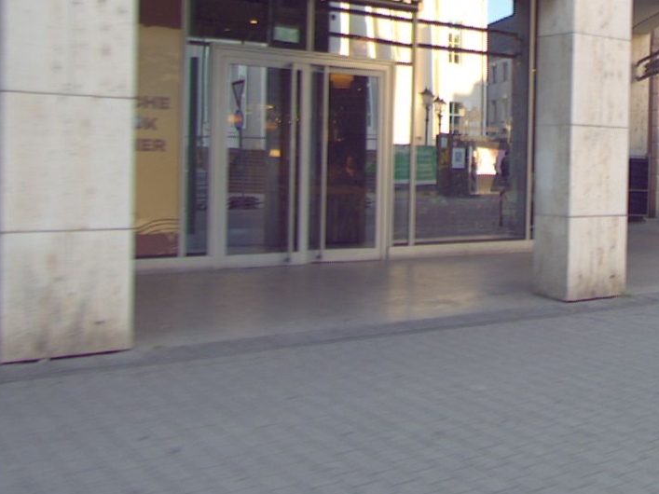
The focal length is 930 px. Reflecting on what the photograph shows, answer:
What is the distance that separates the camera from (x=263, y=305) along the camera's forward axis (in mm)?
8235

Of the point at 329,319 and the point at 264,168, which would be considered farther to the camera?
the point at 264,168

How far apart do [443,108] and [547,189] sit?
148 ft

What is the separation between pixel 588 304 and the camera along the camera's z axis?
852 cm

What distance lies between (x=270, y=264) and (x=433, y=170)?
25.3 m

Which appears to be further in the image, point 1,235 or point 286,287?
point 286,287

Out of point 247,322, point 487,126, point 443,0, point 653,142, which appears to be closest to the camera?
point 247,322

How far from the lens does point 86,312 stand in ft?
21.3

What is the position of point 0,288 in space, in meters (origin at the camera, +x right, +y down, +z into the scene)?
(-2.01, 0.23, 6.22)

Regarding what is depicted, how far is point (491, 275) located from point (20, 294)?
17.0ft

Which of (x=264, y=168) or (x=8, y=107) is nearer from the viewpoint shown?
(x=8, y=107)

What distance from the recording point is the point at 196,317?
7.62 metres

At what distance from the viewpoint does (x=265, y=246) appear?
13.3 meters

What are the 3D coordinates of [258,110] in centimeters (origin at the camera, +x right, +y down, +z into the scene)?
(-230, -454, 3227)

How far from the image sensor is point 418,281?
963 cm

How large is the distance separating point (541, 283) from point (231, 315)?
10.4ft

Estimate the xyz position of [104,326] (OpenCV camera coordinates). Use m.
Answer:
(-1.46, 0.50, 6.56)

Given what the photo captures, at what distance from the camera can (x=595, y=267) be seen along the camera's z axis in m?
8.86

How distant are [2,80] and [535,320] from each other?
4.37m

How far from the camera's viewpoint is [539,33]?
8733 mm

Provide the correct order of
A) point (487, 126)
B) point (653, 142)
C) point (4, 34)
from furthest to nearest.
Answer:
point (653, 142) > point (487, 126) > point (4, 34)

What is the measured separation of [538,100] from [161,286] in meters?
3.98

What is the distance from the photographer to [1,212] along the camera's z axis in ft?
20.3
